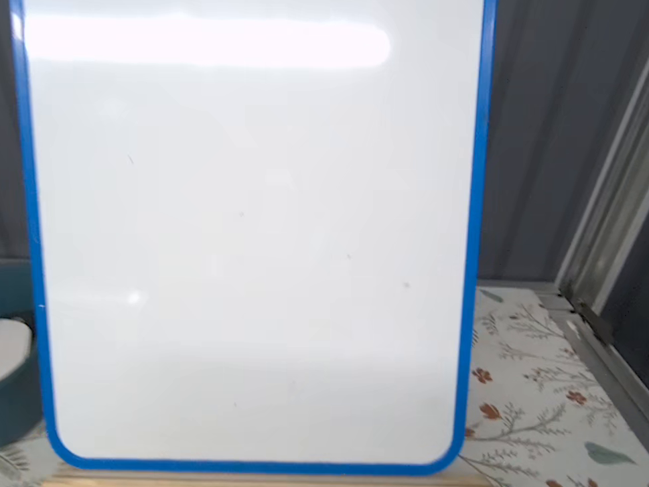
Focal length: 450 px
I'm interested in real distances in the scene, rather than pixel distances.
The distance of the spot at 162,283 from the spot at 561,85 is about 0.44 m.
Weighing the spot at 642,166 against the spot at 420,351 for camera distance, the nearer is the spot at 420,351.
In the real scene, the spot at 435,352 and the spot at 642,166 are separated by 0.41 m, point to point.
From the look of it, the spot at 435,352 is 0.22 m from the camera.
For the spot at 455,250 versus the spot at 561,85, the deeper object is the spot at 561,85.
The camera sees the spot at 380,148 at a depth of 0.21 m.
The distance separating the spot at 380,148 and the spot at 420,351 is roughly 0.09 m.
The distance between the lens and the spot at 162,283 is 0.21 m.
